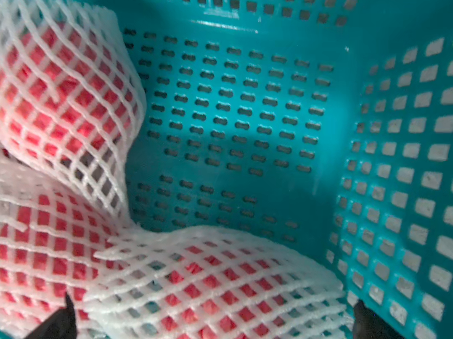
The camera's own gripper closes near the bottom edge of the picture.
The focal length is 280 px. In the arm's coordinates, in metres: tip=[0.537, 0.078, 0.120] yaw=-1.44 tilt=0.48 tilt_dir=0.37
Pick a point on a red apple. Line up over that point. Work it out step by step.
Red apple: pixel (208, 282)
Where the gripper would land: (226, 288)
Gap right in the picture: about -0.008 m
Gap up in the picture: about 0.002 m
Picture right, in the arm's axes = (cos(yaw), sin(yaw)) = (cos(-1.44), sin(-1.44)) = (0.130, -0.991)
Picture up, in the arm's axes = (-sin(yaw), cos(yaw)) = (0.991, 0.130)
Move = gap right * picture right + gap up * picture up = -0.008 * (0.130, -0.991) + 0.002 * (0.991, 0.130) = (0.001, 0.008) m
New position = tip + move = (0.537, 0.078) + (0.001, 0.008) = (0.538, 0.086) m
Length of the move = sqrt(0.001^2 + 0.008^2) = 0.008 m
Lined up to begin with (within 0.02 m)? 0.008 < 0.02, so yes
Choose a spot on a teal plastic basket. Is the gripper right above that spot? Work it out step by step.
Teal plastic basket: pixel (436, 50)
Where the gripper would land: (226, 288)
Gap right in the picture: about 0.092 m
Gap up in the picture: about 0.098 m
Picture right, in the arm's axes = (cos(yaw), sin(yaw)) = (cos(-1.44), sin(-1.44)) = (0.130, -0.991)
Picture up, in the arm's axes = (-sin(yaw), cos(yaw)) = (0.991, 0.130)
Move = gap right * picture right + gap up * picture up = 0.092 * (0.130, -0.991) + 0.098 * (0.991, 0.130) = (0.109, -0.078) m
New position = tip + move = (0.537, 0.078) + (0.109, -0.078) = (0.646, 0.000) m
Length of the move = sqrt(0.109^2 + (-0.078)^2) = 0.134 m
Lined up (within 0.02 m)? 0.134 >= 0.02, so no
